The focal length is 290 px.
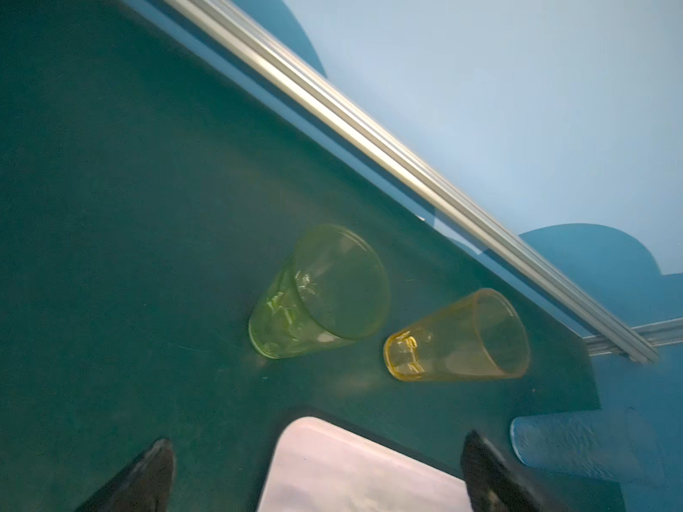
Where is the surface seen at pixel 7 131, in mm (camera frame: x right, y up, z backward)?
(-293, 103, -232)

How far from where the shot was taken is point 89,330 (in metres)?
0.21

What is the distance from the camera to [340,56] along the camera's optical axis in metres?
0.38

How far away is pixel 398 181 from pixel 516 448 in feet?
1.35

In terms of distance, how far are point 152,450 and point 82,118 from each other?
33.7 cm

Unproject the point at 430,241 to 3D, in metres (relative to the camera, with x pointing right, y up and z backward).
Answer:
(0.155, 0.022, -0.523)

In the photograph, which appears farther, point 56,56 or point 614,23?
point 614,23

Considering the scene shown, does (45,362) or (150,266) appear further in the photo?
(150,266)

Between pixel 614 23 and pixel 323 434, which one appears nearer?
pixel 323 434

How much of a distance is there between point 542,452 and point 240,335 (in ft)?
1.42

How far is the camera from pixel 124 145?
28.5 cm

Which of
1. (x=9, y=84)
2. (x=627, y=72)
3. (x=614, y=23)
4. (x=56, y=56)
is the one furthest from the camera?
(x=627, y=72)

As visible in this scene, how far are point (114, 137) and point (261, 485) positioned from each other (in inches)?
13.71

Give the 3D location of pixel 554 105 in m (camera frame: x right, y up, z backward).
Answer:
(0.257, 0.170, -0.381)

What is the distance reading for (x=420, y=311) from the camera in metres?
0.44

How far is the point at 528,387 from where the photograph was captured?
20.52 inches

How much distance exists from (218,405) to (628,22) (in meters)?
0.52

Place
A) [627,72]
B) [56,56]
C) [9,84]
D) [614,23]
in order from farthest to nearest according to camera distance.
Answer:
[627,72], [614,23], [56,56], [9,84]

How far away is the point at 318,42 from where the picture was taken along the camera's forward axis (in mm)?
370

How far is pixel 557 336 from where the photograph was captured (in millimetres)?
657

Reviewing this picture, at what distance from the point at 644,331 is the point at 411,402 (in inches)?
23.06

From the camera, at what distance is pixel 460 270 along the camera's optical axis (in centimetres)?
53.9

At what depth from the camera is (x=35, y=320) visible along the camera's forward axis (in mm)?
197
